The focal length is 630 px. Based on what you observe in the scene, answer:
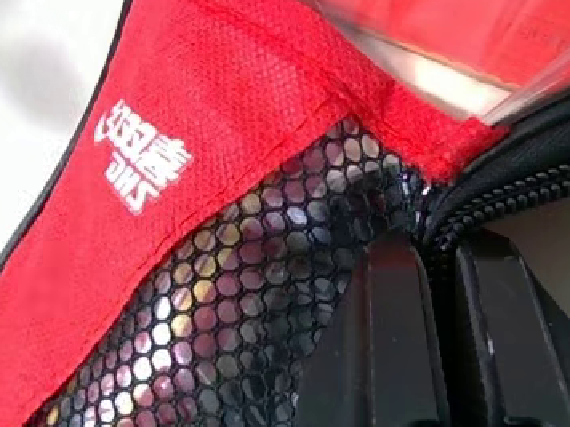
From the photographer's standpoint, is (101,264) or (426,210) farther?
(101,264)

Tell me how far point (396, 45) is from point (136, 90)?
5.2 cm

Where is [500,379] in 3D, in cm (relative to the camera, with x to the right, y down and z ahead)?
(2.2, 1.7, 6.2)

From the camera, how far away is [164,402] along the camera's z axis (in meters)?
0.113

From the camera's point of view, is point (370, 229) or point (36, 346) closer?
point (370, 229)

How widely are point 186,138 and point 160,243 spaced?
2.0 cm

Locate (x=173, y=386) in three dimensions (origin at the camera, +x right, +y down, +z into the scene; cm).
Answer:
(-1.9, 2.9, 11.2)

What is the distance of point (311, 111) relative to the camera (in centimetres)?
10.3

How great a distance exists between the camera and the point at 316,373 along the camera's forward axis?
6.8cm

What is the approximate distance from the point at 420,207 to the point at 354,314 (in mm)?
25

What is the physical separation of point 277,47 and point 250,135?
1.6 centimetres

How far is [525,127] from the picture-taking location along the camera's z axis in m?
0.076

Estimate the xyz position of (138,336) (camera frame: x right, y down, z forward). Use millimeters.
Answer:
(-26, 22, 119)

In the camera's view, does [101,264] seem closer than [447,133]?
No

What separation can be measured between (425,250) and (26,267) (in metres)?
0.104

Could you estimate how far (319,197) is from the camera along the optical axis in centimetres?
10.2

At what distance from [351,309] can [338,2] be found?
65 mm

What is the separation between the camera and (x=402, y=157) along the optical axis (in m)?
0.095

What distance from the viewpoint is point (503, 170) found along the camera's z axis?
7.8cm

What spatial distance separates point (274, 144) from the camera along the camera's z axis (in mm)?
105

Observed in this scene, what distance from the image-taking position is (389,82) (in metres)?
0.100
